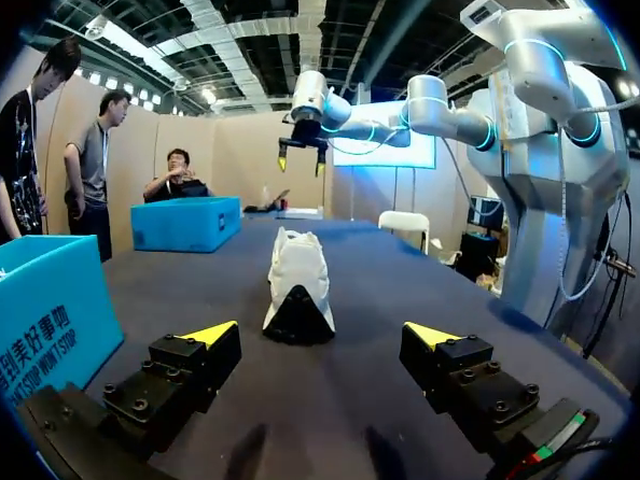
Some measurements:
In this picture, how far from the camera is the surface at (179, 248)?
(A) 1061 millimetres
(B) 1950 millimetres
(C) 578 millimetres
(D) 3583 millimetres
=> (C)
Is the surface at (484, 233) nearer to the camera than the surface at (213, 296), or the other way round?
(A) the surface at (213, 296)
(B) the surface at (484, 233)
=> (A)
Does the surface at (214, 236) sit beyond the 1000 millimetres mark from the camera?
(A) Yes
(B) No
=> (B)
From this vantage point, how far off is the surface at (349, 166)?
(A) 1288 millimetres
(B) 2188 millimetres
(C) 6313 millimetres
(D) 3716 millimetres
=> (B)
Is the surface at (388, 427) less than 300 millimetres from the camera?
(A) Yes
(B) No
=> (A)
